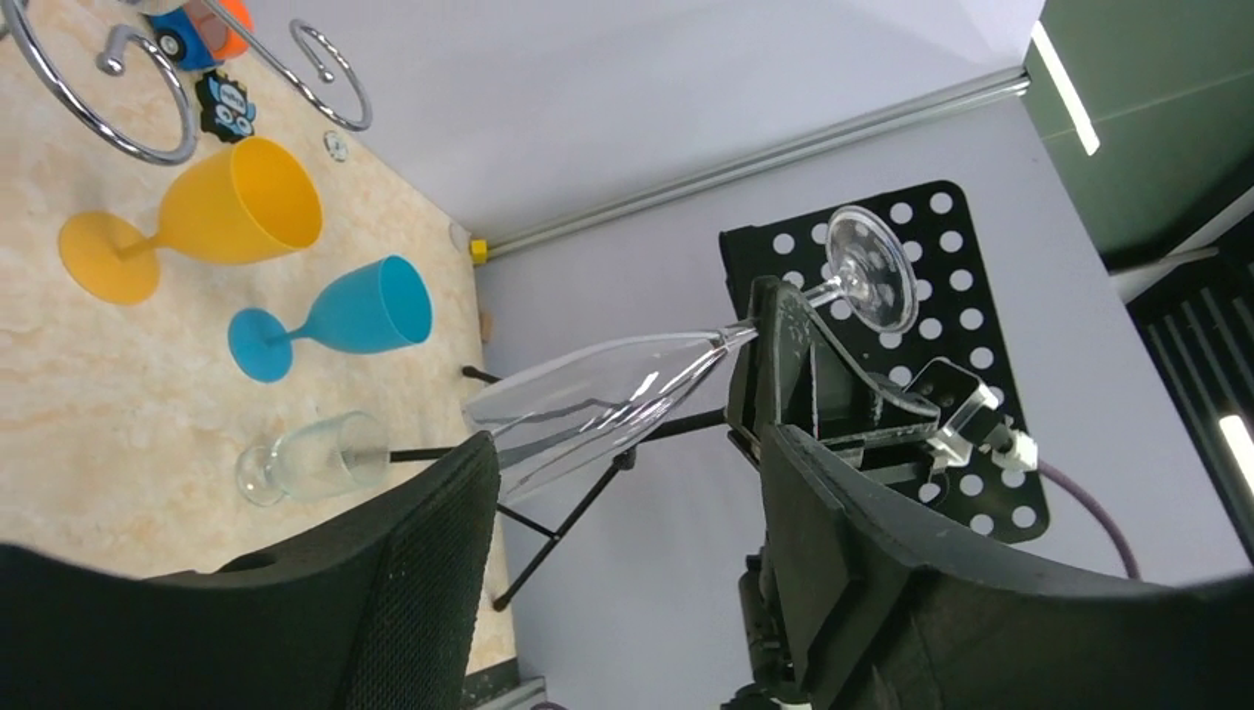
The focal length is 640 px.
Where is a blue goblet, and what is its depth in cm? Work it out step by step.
Location: (367, 318)
Edges: (236, 361), (426, 291)
Apparent size = √((426 - 236)² + (361 - 291)²) = 202 px
Real size ≈ 18.6 cm
Depth = focal length · real size / apparent size = 640 · 18.6 / 202 = 58.9 cm
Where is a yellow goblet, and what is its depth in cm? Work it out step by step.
Location: (228, 203)
Edges: (62, 262), (311, 181)
Apparent size = √((311 - 62)² + (262 - 181)²) = 262 px
Real size ≈ 18.5 cm
Depth = focal length · real size / apparent size = 640 · 18.5 / 262 = 45.2 cm
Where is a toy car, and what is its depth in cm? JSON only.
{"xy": [197, 40], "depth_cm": 59.6}
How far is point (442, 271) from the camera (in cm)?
101.2
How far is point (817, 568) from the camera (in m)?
0.102
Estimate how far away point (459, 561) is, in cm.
11.1
